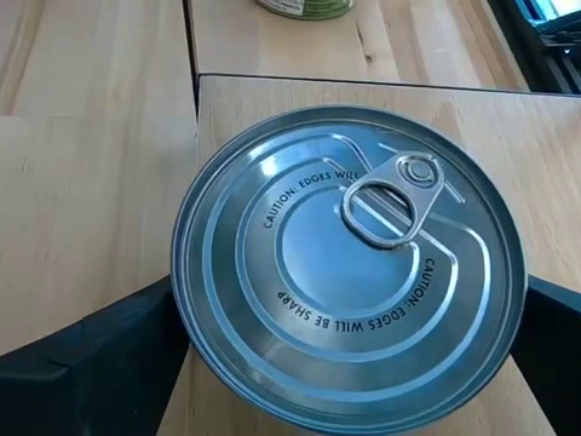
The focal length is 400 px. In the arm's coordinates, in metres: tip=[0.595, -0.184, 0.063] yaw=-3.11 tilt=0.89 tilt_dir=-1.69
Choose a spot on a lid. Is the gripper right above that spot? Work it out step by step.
Lid: at (349, 268)
Going straight down, the gripper lands at: (349, 285)
Offset right in the picture ≈ -0.005 m
Offset up in the picture ≈ -0.002 m
Picture right, in the arm's axes = (cos(yaw), sin(yaw)) = (cos(-3.11), sin(-3.11)) = (-1.000, -0.032)
Picture up, in the arm's axes = (-sin(yaw), cos(yaw)) = (0.032, -1.000)
Move = offset right × picture right + offset up × picture up = -0.005 × (-1.000, -0.032) + (-0.002) × (0.032, -1.000) = (0.005, 0.002) m
New position = tip + move = (0.595, -0.184) + (0.005, 0.002) = (0.600, -0.182) m
Distance to move = √(0.005² + 0.002²) = 0.005 m
Lined up (within 0.02 m)? 0.005 < 0.02, so yes
